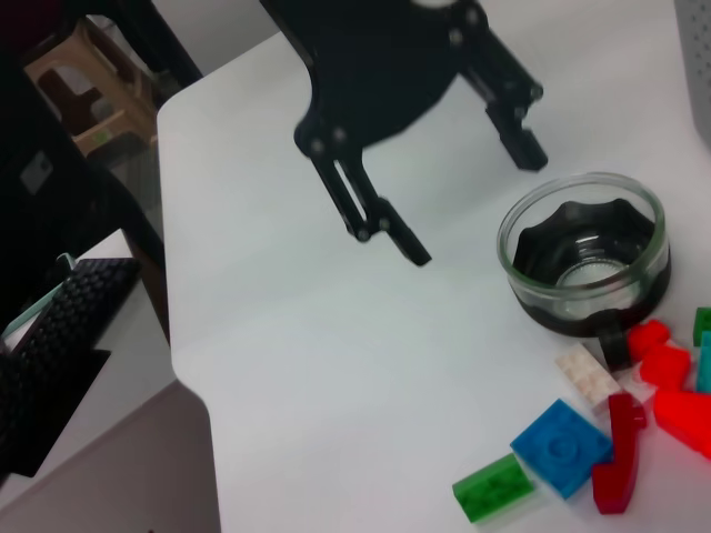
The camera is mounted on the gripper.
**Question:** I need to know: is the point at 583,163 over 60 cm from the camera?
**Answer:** Nope

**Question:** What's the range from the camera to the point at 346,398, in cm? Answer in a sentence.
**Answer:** The estimated depth of the point at 346,398 from the camera is 38 cm.

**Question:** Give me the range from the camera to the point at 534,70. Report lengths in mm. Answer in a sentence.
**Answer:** The point at 534,70 lies at roughly 491 mm from the camera.

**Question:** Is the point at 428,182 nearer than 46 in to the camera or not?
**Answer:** Yep

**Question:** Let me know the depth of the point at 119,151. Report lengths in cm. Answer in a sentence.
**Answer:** Relative to the camera, the point at 119,151 sits at a depth of 298 cm.

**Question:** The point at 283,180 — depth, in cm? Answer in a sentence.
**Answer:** The depth of the point at 283,180 is 55 cm.

